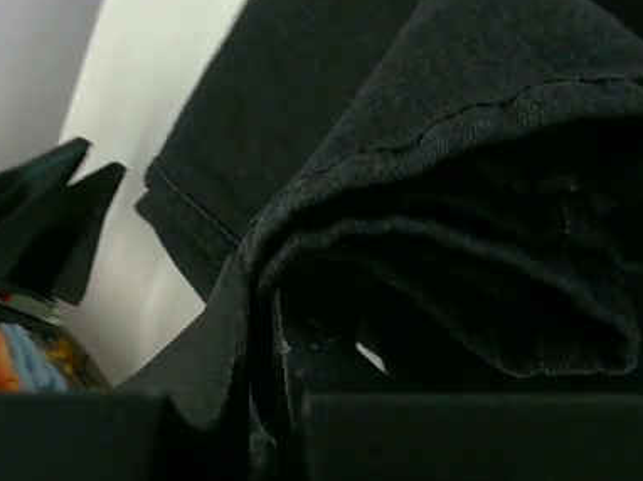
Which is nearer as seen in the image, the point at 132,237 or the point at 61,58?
the point at 132,237

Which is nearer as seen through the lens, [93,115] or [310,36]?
[310,36]

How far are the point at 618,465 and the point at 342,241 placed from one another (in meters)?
0.096

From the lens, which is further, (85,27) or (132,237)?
(85,27)

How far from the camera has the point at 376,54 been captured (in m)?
0.275

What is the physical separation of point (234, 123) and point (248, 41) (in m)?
0.041

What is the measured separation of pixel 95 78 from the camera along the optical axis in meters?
0.542

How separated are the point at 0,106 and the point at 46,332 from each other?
225 mm

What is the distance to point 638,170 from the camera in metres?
0.168

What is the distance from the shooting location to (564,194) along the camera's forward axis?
16.5cm

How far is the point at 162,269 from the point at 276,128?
18.5cm

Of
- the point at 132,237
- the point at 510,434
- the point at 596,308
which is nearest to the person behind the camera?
the point at 510,434

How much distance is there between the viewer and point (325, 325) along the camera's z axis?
0.106m

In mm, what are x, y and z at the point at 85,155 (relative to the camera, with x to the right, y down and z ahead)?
(-121, -44, 327)

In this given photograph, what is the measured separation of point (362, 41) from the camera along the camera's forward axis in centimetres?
27.9

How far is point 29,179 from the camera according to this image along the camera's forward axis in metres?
0.327

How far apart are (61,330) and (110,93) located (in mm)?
202

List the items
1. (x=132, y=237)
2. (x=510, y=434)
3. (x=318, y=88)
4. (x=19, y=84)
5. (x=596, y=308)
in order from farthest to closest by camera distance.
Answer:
(x=19, y=84)
(x=132, y=237)
(x=318, y=88)
(x=596, y=308)
(x=510, y=434)

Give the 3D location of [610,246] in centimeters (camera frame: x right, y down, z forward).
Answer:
(7.4, 0.1, 17.6)

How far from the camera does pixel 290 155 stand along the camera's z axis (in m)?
0.296

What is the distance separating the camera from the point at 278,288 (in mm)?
120

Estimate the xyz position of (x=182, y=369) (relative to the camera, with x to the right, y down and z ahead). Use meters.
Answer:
(-0.018, 0.017, 0.087)
